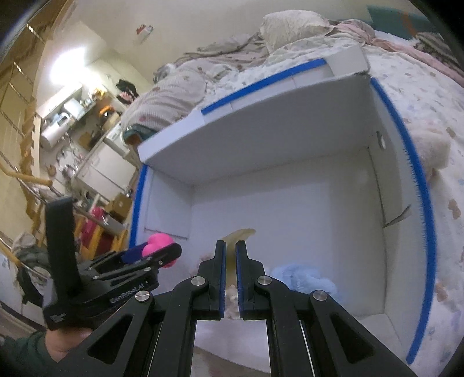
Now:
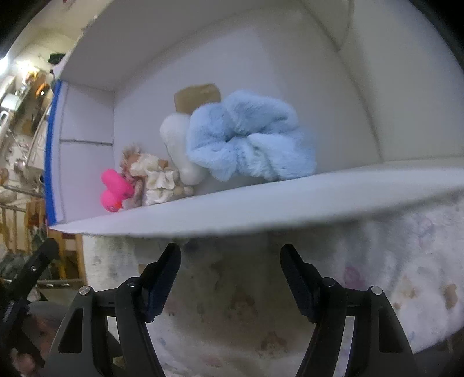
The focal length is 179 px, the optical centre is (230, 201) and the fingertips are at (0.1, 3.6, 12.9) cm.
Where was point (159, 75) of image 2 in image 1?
[240, 199]
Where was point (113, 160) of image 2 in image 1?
[187, 255]
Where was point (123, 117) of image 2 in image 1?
[202, 219]
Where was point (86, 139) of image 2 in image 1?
[167, 231]
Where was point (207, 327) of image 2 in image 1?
out of view
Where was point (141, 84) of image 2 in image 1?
[222, 197]
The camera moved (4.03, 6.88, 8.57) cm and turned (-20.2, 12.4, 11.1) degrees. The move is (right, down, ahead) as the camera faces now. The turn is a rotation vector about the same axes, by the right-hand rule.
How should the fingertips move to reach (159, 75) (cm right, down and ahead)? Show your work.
Match in image 1: (240, 199)
Lens distortion: too large to triangulate
Depth by eye ≈ 17.9 cm
Right of the camera ≈ -9.5 cm
Down from the camera ≈ -16.5 cm
From the fingertips = (right, down, depth) − fingertips = (-9.5, -16.5, 17.9) − (0.1, 3.6, 12.9) = (-9.6, -20.1, 5.0) cm
Would the fingertips close on that exact spot? no
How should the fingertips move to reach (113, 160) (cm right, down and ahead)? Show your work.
Match in image 1: (187, 255)
Lens distortion: too large to triangulate
Depth by eye ≈ 23.2 cm
Right of the camera ≈ -18.5 cm
Down from the camera ≈ -6.3 cm
From the fingertips = (right, down, depth) − fingertips = (-18.5, -6.3, 23.2) − (0.1, 3.6, 12.9) = (-18.6, -9.9, 10.3) cm
Would the fingertips close on that exact spot? no
